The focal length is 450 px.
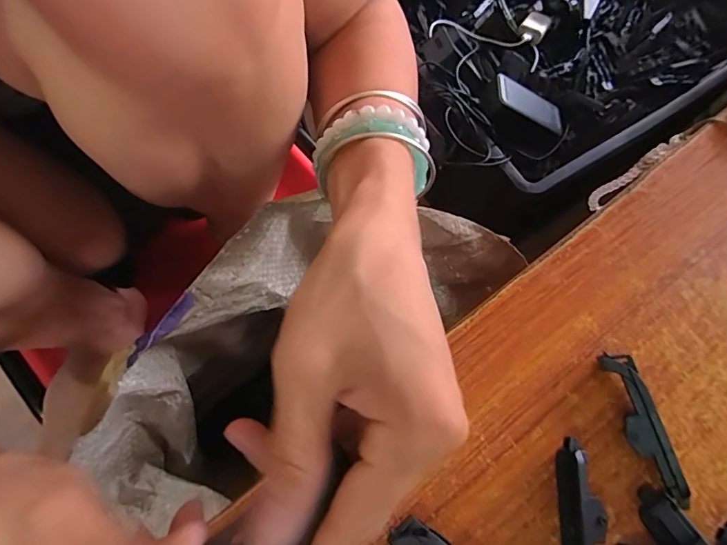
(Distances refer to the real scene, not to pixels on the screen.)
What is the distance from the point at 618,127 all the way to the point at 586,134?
0.05 meters

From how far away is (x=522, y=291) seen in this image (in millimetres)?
255

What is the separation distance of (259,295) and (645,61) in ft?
2.48

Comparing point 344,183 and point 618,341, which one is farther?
point 618,341

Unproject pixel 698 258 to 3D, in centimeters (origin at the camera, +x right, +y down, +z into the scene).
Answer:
(19.7, -0.8, 26.4)

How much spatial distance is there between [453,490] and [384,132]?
176 millimetres

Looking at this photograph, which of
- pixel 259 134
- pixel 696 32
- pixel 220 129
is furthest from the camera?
pixel 696 32

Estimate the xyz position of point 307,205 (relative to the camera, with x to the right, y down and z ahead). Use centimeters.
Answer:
(-4.0, -4.7, 32.2)

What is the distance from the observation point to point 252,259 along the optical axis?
27.6 centimetres

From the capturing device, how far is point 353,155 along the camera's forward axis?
0.20 meters

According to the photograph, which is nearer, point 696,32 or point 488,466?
point 488,466

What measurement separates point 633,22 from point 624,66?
10.5cm

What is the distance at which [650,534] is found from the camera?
218 millimetres

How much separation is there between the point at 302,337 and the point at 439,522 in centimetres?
14.1

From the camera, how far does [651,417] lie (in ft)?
0.72

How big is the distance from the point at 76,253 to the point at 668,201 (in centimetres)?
39.1

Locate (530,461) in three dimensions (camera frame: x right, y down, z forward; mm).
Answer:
(85, 96, 229)

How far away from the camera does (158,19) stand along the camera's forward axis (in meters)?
0.13

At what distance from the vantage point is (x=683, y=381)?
242 mm

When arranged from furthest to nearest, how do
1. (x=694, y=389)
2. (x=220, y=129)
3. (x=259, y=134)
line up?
(x=694, y=389), (x=259, y=134), (x=220, y=129)

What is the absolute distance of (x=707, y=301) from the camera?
0.26 m

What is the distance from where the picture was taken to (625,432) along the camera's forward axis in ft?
0.76
